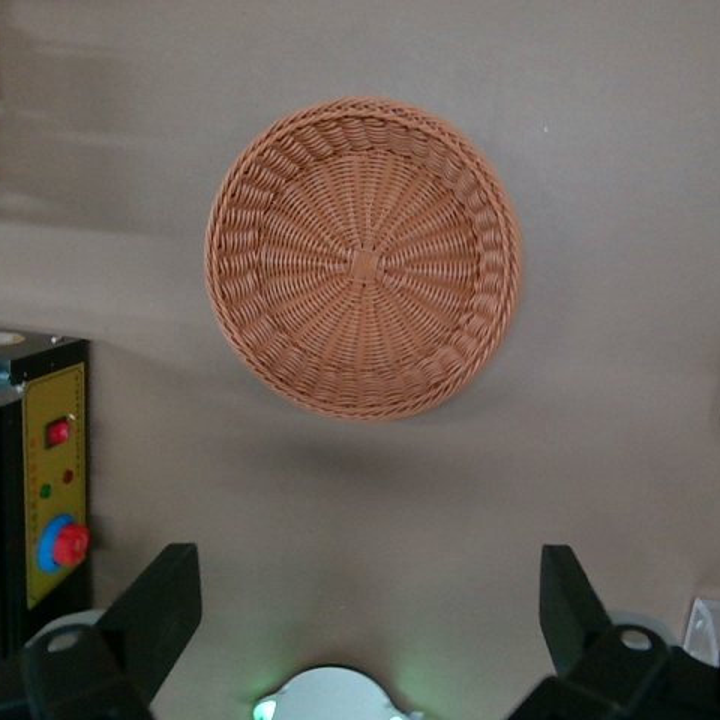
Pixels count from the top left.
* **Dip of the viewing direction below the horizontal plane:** 76 deg
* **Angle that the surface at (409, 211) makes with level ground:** 2 deg
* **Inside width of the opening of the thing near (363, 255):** 27 centimetres
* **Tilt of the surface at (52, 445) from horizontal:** 89 deg
